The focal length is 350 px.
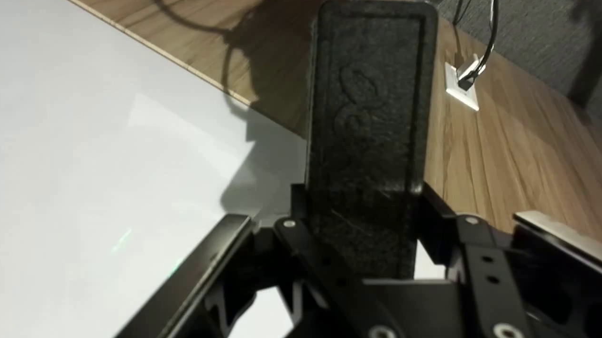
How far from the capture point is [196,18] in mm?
486

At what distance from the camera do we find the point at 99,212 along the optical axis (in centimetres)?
26.6

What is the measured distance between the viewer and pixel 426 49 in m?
0.145

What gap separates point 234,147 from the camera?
0.369 m

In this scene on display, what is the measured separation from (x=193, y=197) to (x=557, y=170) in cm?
76.2

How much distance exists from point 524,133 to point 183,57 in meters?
0.730

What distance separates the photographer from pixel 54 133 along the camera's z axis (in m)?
0.287

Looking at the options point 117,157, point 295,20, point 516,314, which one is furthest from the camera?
point 295,20

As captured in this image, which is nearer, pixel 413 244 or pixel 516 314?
pixel 516 314

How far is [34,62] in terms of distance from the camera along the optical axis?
0.322 metres

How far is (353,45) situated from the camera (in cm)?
14.7

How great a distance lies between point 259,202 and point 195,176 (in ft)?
0.218

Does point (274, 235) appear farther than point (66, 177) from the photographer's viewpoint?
No

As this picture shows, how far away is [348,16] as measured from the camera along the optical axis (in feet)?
0.481

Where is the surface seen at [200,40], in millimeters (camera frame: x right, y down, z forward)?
(-132, -169, 457)

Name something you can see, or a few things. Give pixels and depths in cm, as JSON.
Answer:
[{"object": "dark rectangular block", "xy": [371, 92], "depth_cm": 14.8}, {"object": "wall outlet", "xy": [464, 88], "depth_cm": 75.3}]

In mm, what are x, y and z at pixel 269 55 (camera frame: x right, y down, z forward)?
(-47, -166, 506)

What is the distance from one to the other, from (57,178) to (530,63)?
1222 mm
